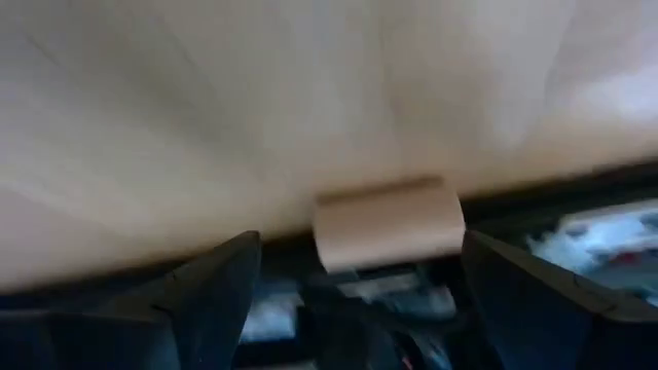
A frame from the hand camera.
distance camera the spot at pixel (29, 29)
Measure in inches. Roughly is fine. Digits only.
3
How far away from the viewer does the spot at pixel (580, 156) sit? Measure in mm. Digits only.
141
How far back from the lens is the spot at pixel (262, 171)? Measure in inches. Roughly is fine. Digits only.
5
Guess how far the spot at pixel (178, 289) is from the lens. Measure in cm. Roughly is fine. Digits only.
7
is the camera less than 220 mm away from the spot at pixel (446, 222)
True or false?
True
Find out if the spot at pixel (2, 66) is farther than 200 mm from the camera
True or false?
False
